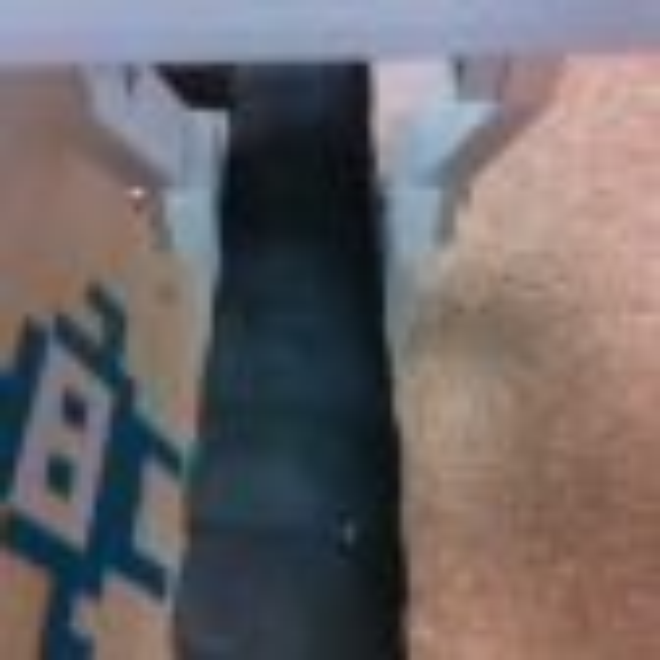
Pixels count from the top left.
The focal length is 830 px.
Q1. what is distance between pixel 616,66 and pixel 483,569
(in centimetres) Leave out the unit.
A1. 21.5

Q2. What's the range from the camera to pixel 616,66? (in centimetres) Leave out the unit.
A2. 34.3

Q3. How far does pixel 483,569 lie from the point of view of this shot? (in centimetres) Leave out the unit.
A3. 25.0

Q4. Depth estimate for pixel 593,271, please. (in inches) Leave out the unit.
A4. 11.6

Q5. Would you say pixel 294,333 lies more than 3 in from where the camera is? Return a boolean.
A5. True

